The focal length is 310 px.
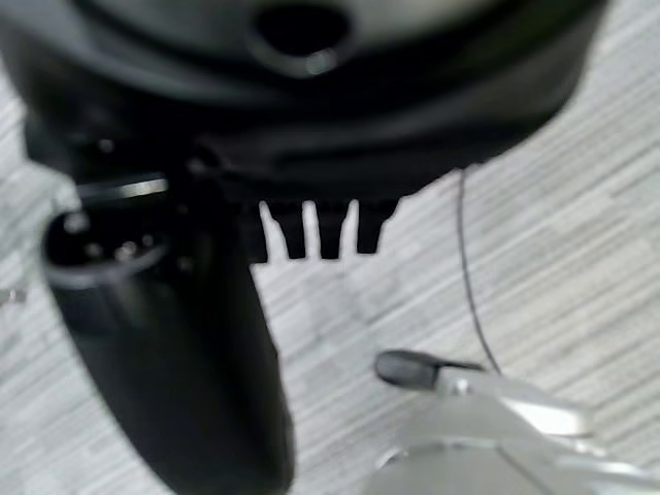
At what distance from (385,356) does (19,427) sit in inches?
39.99

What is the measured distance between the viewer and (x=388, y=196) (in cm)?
7.5

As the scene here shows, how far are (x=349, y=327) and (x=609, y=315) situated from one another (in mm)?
480

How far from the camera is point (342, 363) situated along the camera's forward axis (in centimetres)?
64.7

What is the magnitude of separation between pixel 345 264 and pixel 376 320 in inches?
5.19

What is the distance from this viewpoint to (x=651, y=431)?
0.540 metres

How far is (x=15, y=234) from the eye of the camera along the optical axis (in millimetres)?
807

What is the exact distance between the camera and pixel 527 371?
0.587 metres

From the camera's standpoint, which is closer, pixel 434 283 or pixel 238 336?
pixel 238 336

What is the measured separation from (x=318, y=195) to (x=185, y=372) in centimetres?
4.8

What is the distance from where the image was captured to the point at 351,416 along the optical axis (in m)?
0.634

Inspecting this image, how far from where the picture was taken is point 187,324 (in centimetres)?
6.2

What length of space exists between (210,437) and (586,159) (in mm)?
767

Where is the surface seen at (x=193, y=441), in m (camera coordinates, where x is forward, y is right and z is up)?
(0.073, -0.032, -0.043)

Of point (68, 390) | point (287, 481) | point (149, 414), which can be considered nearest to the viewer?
point (149, 414)

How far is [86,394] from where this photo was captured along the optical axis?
2.491 ft

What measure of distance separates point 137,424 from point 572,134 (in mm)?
786

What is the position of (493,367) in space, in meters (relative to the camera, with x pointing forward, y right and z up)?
(0.595, 0.314, -0.209)

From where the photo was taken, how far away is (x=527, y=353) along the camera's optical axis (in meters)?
0.588

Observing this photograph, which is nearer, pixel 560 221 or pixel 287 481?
pixel 287 481

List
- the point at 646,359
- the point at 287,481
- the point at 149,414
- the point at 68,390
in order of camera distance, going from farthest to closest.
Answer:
the point at 68,390 > the point at 646,359 > the point at 287,481 > the point at 149,414

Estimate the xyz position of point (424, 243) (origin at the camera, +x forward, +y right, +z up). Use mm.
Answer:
(630, 194, 29)
